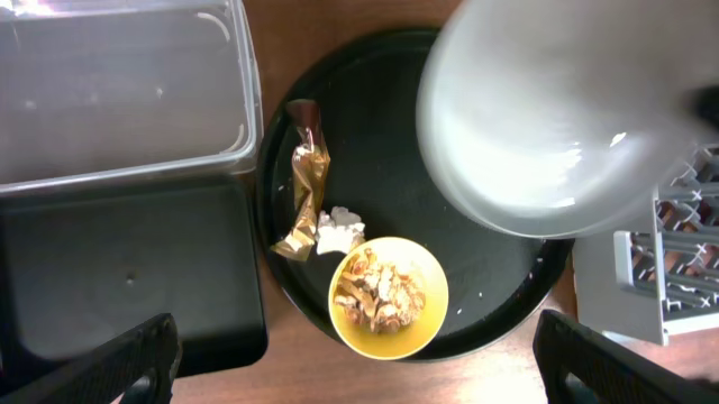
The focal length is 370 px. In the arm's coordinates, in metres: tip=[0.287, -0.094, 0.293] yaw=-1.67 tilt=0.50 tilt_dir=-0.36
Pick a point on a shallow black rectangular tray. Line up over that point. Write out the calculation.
Shallow black rectangular tray: at (124, 269)
Spot straight below the gripper: (320, 242)
Gap right in the picture ≈ -0.197 m
Gap up in the picture ≈ -0.032 m
Picture right, in the arm's axes = (cos(yaw), sin(yaw)) = (cos(-1.67), sin(-1.67)) = (-0.099, -0.995)
Picture up, in the arm's axes = (-sin(yaw), cos(yaw)) = (0.995, -0.099)
Move = gap right × picture right + gap up × picture up = -0.197 × (-0.099, -0.995) + (-0.032) × (0.995, -0.099) = (-0.012, 0.199) m
New position = tip + move = (0.287, -0.094) + (-0.012, 0.199) = (0.275, 0.105) m
Distance to move = √((-0.012)² + 0.199²) = 0.199 m
Lined up before moving (within 0.02 m)? 0.199 ≥ 0.02, so no
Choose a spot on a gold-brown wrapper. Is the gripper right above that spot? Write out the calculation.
Gold-brown wrapper: at (303, 184)
Spot straight below the gripper: (320, 242)
Gap right in the picture ≈ -0.018 m
Gap up in the picture ≈ 0.058 m
Picture right, in the arm's axes = (cos(yaw), sin(yaw)) = (cos(-1.67), sin(-1.67)) = (-0.099, -0.995)
Picture up, in the arm's axes = (-sin(yaw), cos(yaw)) = (0.995, -0.099)
Move = gap right × picture right + gap up × picture up = -0.018 × (-0.099, -0.995) + 0.058 × (0.995, -0.099) = (0.059, 0.012) m
New position = tip + move = (0.287, -0.094) + (0.059, 0.012) = (0.346, -0.082) m
Distance to move = √(0.059² + 0.012²) = 0.060 m
Lined up (within 0.02 m)? 0.060 ≥ 0.02, so no
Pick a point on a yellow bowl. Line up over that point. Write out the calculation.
Yellow bowl: at (389, 296)
Spot straight below the gripper: (320, 242)
Gap right in the picture ≈ 0.073 m
Gap up in the picture ≈ -0.058 m
Picture right, in the arm's axes = (cos(yaw), sin(yaw)) = (cos(-1.67), sin(-1.67)) = (-0.099, -0.995)
Picture up, in the arm's axes = (-sin(yaw), cos(yaw)) = (0.995, -0.099)
Move = gap right × picture right + gap up × picture up = 0.073 × (-0.099, -0.995) + (-0.058) × (0.995, -0.099) = (-0.065, -0.067) m
New position = tip + move = (0.287, -0.094) + (-0.065, -0.067) = (0.222, -0.161) m
Distance to move = √((-0.065)² + (-0.067)²) = 0.093 m
Lined up before moving (within 0.02 m)? 0.093 ≥ 0.02, so no
